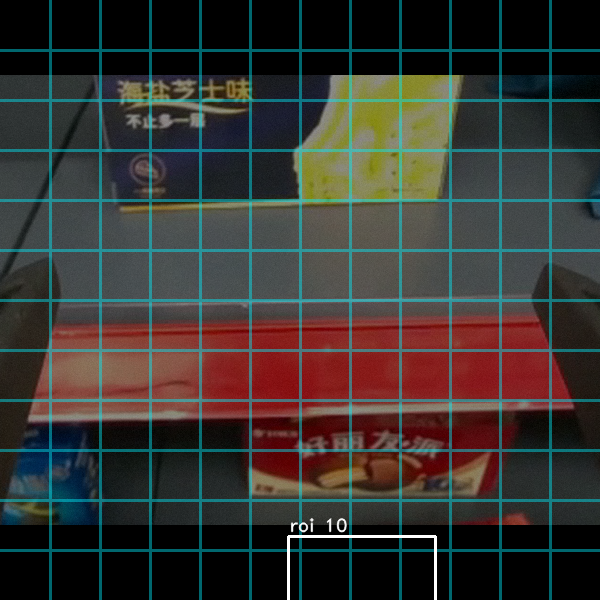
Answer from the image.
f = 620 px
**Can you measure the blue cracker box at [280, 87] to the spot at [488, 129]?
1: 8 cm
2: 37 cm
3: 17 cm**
3

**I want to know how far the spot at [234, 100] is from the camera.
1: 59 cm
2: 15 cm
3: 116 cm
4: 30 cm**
4

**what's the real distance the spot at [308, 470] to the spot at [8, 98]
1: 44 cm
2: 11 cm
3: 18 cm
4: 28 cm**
1

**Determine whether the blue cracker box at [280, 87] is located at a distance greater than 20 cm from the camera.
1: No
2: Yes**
2

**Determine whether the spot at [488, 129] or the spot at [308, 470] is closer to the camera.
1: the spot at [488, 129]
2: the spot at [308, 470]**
1

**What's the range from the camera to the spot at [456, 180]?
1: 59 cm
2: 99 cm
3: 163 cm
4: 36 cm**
4

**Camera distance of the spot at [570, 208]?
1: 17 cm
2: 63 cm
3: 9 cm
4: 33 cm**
4

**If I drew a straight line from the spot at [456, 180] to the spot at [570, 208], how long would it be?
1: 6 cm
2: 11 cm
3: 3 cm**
1

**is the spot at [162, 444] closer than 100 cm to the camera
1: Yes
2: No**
1

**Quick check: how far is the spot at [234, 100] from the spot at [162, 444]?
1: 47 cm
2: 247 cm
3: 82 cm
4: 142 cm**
1

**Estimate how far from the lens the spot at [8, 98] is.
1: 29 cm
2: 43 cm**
2

